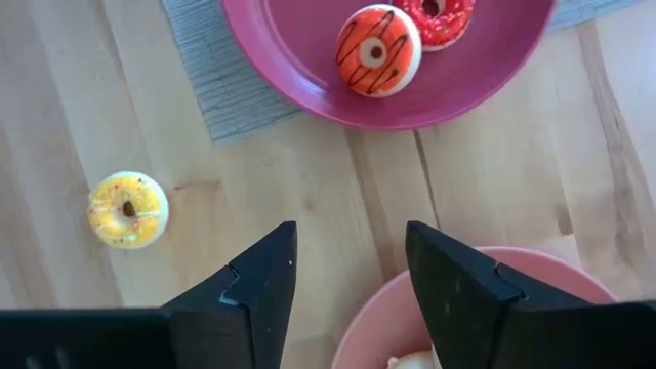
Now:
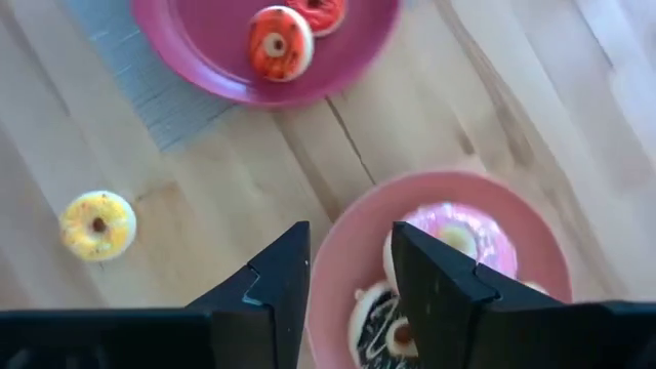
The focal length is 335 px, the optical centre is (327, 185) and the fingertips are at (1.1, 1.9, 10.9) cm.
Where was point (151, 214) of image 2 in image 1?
[186, 208]
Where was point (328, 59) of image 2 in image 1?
[431, 84]
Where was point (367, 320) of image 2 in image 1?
out of view
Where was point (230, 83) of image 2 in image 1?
[306, 83]
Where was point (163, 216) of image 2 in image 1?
[199, 214]
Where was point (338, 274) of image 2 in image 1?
[376, 335]
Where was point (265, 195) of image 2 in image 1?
[315, 218]
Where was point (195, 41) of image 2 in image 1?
[279, 28]
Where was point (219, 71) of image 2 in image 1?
[298, 67]
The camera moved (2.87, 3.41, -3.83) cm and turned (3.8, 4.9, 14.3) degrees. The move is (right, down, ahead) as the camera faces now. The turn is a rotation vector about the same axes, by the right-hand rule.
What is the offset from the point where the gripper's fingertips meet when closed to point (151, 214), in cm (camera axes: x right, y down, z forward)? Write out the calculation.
Match in image 1: (186, 208)
Lens distortion: small
Corrected for the turn = (186, 208) rotated by (-3.8, -4.9, -14.3) degrees = (163, 271)
Parallax in y = 271 - 214 = 57 px
Pixels from centre = 271 - 185 = 86 px
Depth = (focal length × move down - pixels from centre × move ahead) / parallax = (335 × 3.41 - 86 × (-3.83)) / 57 = (1142.35 - (-329.38)) / 57 = 1471.73 / 57 = 25.8 cm
Right of the camera ≈ -13.7 cm
Down from the camera ≈ 2.3 cm
From the fingertips = (right, down, depth) - fingertips = (-13.7, 2.3, 25.8) - (1.1, 1.9, 10.9) = (-14.8, 0.4, 14.9) cm
Would the fingertips close on that exact spot? no
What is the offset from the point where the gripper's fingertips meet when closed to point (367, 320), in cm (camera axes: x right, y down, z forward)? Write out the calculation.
Match in image 1: out of view, so can't triangulate
Estimated depth ≈ 22.8 cm
Right of the camera = (x - centre x) × depth / focal length = (367 - 327) × 22.8 / 335 = 2.7 cm
Down from the camera = (y - centre y) × depth / focal length = (320 - 185) × 22.8 / 335 = 9.2 cm
From the fingertips = (right, down, depth) - fingertips = (2.7, 9.2, 22.8) - (1.1, 1.9, 10.9) = (1.6, 7.3, 11.9) cm
Would the fingertips close on that exact spot? no
